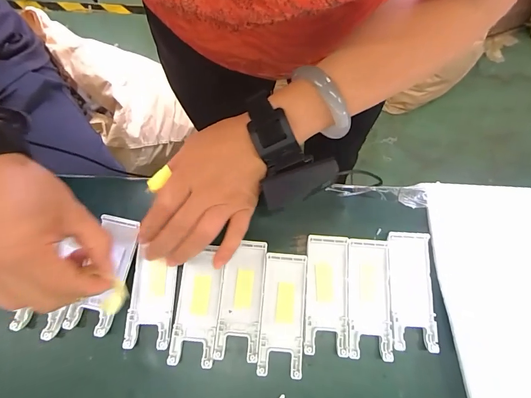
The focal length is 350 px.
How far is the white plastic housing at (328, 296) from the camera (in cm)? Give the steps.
Endpoints: (314, 234), (313, 354)
True size ≈ 11.1 cm
Apparent size = √((314 - 313)² + (354 - 234)²) = 120 px
Depth = focal length × true size / apparent size = 350 × 11.1 / 120 = 32.4 cm
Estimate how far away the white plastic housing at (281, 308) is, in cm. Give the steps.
Endpoints: (301, 255), (292, 379)
True size ≈ 11.5 cm
Apparent size = √((301 - 292)² + (379 - 255)²) = 124 px
Depth = focal length × true size / apparent size = 350 × 11.5 / 124 = 32.5 cm
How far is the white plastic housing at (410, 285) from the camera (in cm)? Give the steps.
Endpoints: (422, 233), (430, 352)
True size ≈ 11.2 cm
Apparent size = √((430 - 422)² + (352 - 233)²) = 119 px
Depth = focal length × true size / apparent size = 350 × 11.2 / 119 = 32.9 cm
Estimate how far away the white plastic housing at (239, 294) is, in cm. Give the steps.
Endpoints: (258, 241), (248, 362)
True size ≈ 11.3 cm
Apparent size = √((258 - 248)² + (362 - 241)²) = 121 px
Depth = focal length × true size / apparent size = 350 × 11.3 / 121 = 32.7 cm
